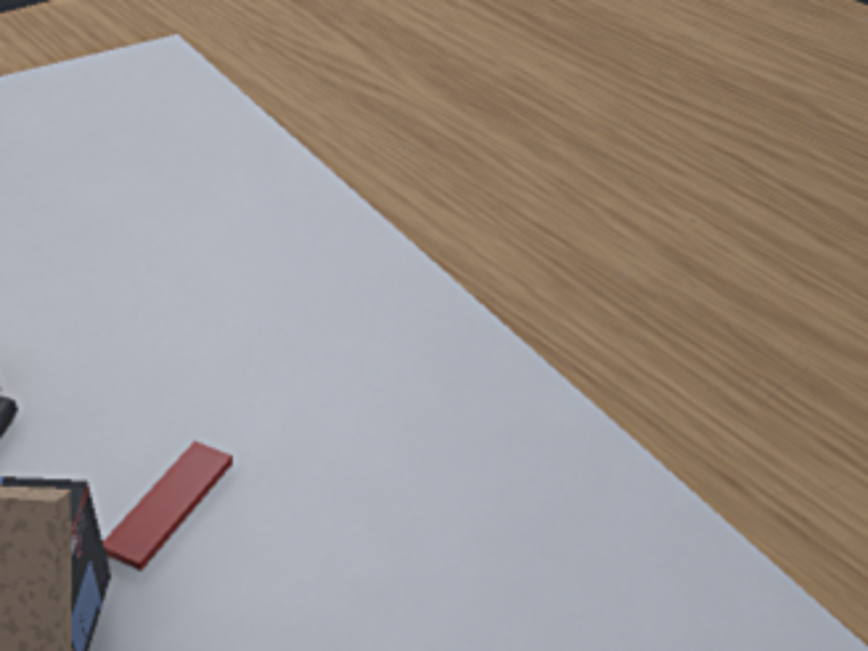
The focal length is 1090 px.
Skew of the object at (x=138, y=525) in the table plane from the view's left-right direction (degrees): 65°
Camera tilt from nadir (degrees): 51°
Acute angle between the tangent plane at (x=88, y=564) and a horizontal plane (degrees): 90°
